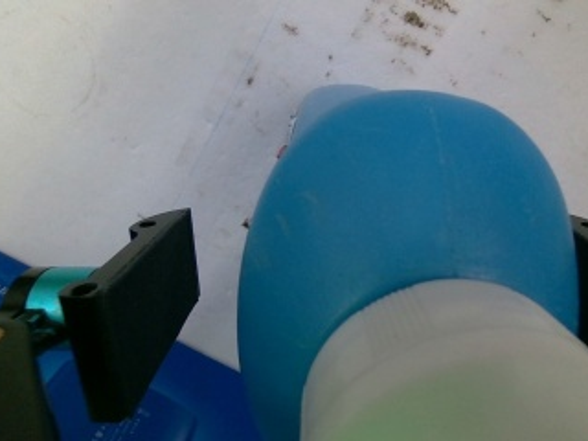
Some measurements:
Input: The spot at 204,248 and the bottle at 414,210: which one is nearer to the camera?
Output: That would be the bottle at 414,210.
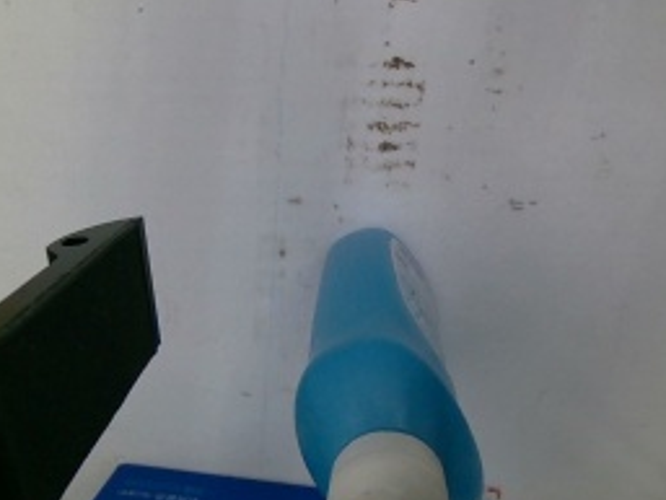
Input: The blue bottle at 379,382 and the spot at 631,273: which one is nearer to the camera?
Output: That would be the blue bottle at 379,382.
